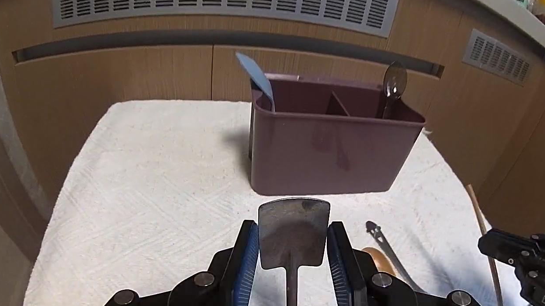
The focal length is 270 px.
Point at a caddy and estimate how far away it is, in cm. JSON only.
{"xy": [334, 150], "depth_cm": 26.5}
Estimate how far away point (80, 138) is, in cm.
43.3
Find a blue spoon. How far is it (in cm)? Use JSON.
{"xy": [253, 75], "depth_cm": 24.6}
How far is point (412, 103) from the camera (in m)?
0.510
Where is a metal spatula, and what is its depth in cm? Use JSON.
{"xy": [294, 211], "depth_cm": 11.3}
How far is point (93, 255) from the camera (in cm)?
18.8
